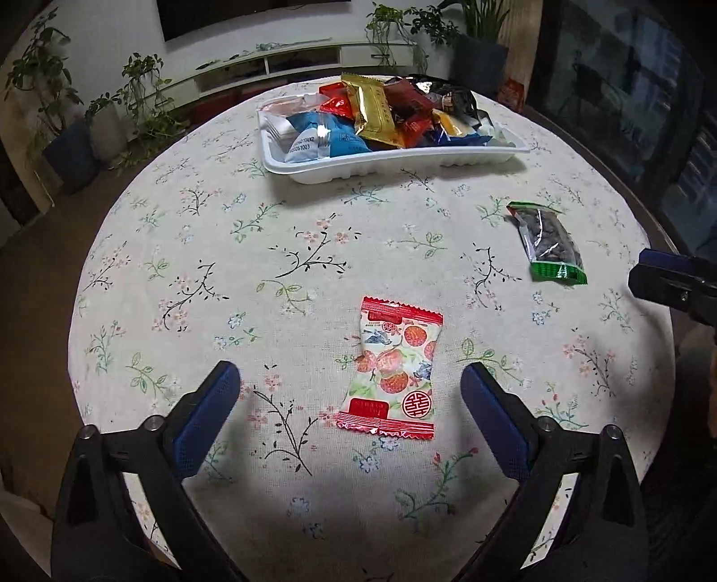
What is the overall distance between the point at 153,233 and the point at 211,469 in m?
0.20

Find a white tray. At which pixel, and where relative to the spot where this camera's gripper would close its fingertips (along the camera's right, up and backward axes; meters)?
(395,168), offset (0.039, 0.136, -0.087)

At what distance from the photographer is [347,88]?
215mm

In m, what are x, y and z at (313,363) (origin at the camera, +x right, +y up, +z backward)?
(-0.018, -0.038, -0.134)

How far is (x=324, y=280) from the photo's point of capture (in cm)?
16.3

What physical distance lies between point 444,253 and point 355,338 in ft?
0.27

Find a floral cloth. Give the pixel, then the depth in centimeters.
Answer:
(314,251), 17.6 centimeters

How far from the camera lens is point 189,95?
1241 mm

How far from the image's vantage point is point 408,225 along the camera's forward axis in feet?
0.62

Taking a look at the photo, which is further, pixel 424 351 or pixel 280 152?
pixel 280 152

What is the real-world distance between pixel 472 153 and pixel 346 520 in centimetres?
27.4

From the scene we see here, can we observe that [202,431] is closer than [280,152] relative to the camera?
Yes

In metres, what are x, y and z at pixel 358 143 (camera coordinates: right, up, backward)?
(0.007, 0.115, -0.199)

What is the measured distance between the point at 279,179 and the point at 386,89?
14.3 cm

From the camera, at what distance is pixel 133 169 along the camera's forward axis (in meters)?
1.25

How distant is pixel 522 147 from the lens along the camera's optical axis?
0.23 meters

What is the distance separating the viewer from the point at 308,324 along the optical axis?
14.6cm

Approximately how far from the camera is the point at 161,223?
0.20 metres

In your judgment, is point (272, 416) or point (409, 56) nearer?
point (272, 416)
